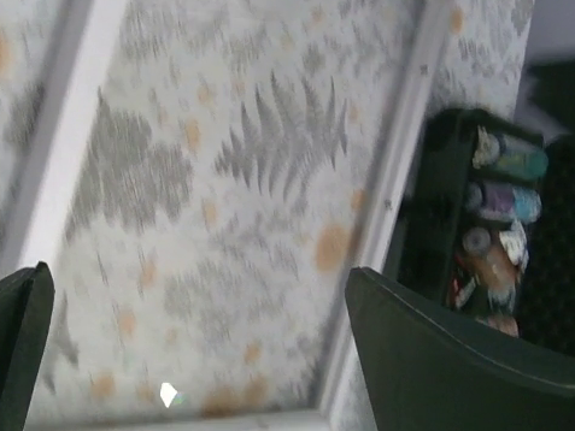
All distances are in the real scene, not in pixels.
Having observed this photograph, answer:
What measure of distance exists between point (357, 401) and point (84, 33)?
0.466 meters

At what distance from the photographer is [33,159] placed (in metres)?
0.258

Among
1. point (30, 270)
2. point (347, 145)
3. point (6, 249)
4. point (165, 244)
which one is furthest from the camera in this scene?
point (347, 145)

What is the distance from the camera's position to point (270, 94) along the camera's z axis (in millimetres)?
387

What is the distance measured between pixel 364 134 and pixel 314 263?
0.127 meters

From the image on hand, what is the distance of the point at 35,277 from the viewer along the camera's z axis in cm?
12.5

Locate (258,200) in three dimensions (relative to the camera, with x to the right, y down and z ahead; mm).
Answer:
(-24, -12, 399)

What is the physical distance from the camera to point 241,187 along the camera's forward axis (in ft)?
1.252

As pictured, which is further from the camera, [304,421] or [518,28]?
[518,28]

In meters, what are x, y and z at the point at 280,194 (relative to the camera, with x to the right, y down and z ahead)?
(-0.007, -0.017, 0.416)

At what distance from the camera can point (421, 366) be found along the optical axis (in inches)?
4.11

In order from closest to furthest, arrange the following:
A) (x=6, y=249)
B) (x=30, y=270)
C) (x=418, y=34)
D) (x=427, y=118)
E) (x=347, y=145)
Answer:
(x=30, y=270) < (x=6, y=249) < (x=347, y=145) < (x=418, y=34) < (x=427, y=118)

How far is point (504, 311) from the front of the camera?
0.615m

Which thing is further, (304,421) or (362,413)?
(362,413)

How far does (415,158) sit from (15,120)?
1.361 ft

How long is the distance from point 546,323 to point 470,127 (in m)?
0.321

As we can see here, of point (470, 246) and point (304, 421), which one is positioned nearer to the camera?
point (304, 421)

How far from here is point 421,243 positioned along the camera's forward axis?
0.551m

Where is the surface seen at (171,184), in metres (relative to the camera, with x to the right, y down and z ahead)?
(-0.076, -0.020, 0.333)

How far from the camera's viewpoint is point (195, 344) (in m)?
0.377

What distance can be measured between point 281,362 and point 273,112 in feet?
0.711

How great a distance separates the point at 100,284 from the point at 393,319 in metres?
0.234

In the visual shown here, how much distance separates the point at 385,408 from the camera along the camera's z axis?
0.123m
